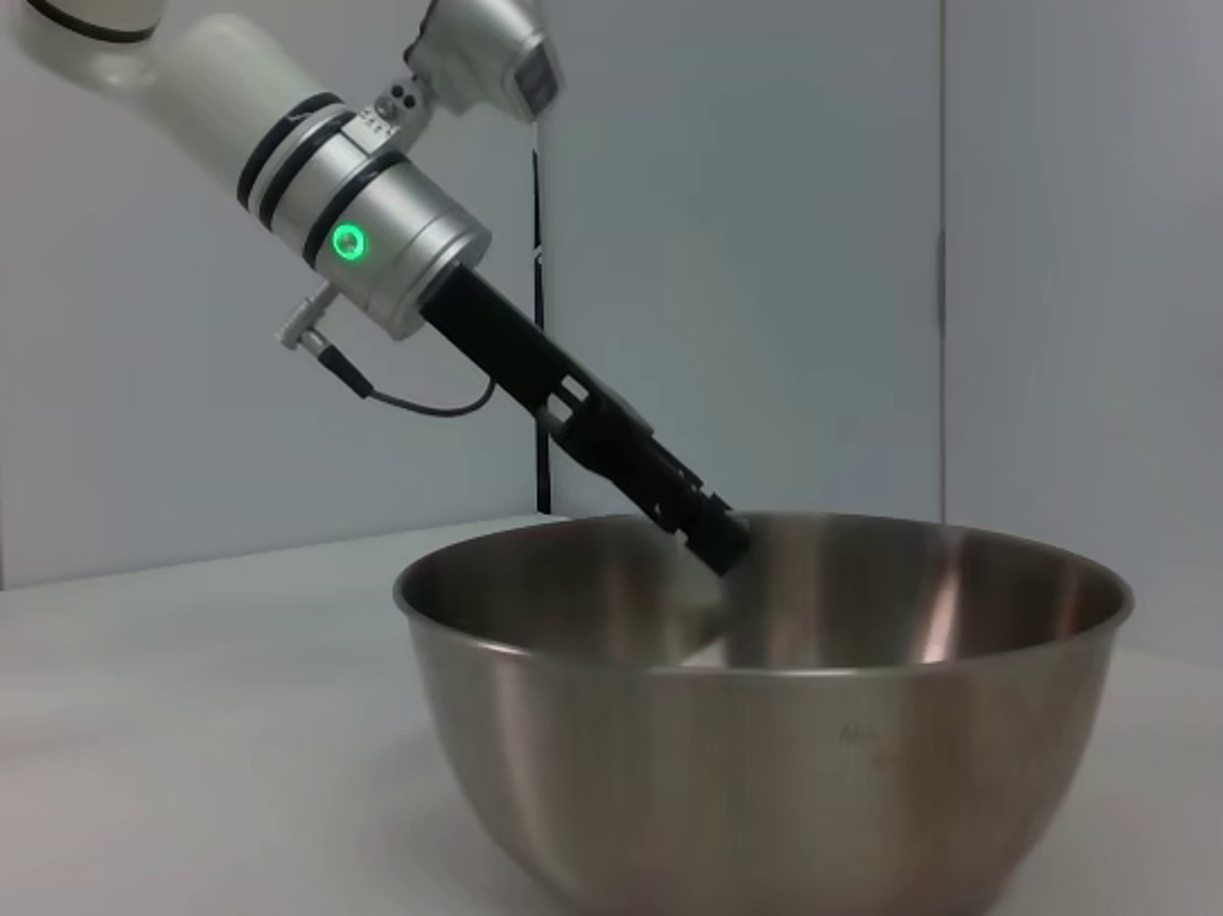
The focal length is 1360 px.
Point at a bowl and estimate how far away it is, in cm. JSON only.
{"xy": [781, 738], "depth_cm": 32.6}
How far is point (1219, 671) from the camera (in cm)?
61.9
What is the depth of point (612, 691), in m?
0.337
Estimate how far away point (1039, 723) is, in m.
0.340
